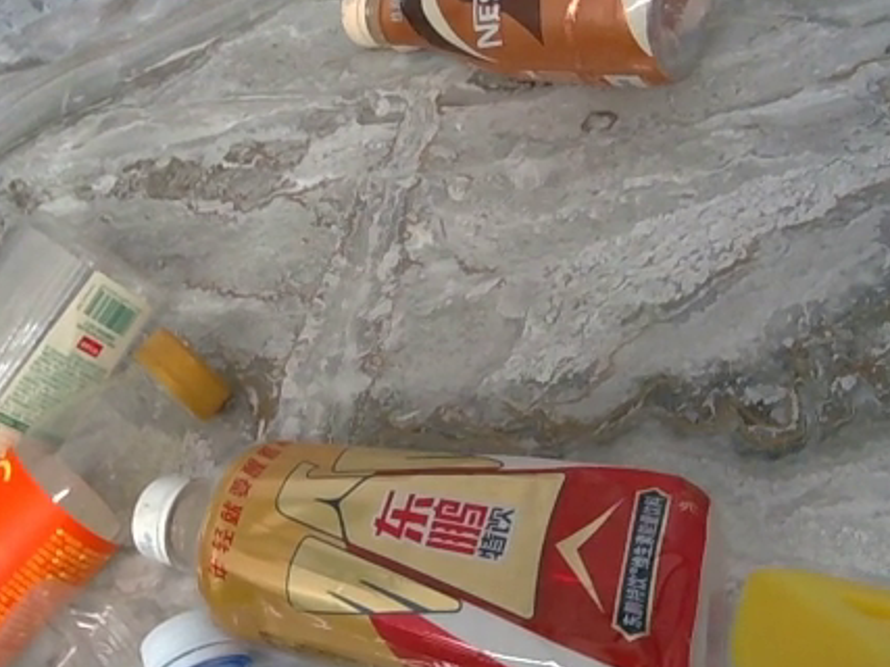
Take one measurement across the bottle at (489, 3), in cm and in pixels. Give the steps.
Actual size ≈ 16.4 cm
Edge pixels: (342, 3), (709, 3)
Size in pixels = 709 − 342 = 367 px
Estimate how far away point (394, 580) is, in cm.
21.1
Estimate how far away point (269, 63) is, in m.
0.446
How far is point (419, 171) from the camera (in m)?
0.361
